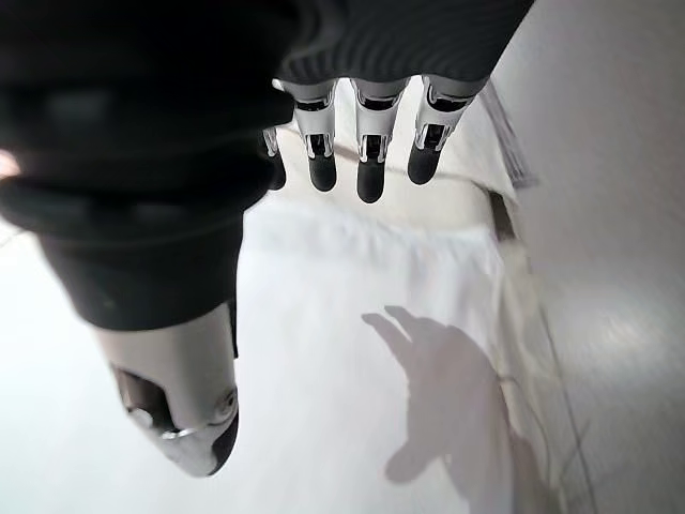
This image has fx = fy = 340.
depth separation the point at (x=156, y=433) to the point at (x=341, y=280) = 23.1 cm.
farther-by the point at (x=459, y=96) vs the point at (x=261, y=112) = 6.0 cm.
measured depth of the point at (x=491, y=44) = 7.2 cm.
